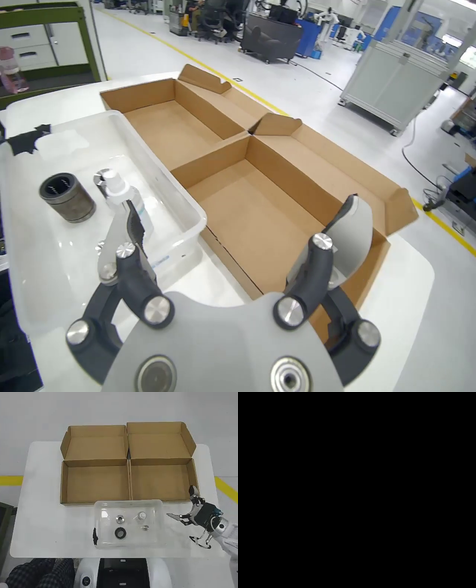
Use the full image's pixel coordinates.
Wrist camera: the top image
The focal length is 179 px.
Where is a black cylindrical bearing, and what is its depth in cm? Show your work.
Location: (67, 199)
Edge pixels: (48, 177), (90, 217)
Span in the image = √((90 − 48)² + (217 − 177)²) = 58 px
Physical span ≈ 8.4 cm
Depth = focal length × physical span ÷ span in the image = 179 × 8.4 ÷ 58 = 25.9 cm
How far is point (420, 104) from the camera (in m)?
1.754
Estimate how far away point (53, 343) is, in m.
0.185
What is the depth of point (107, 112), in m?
0.322
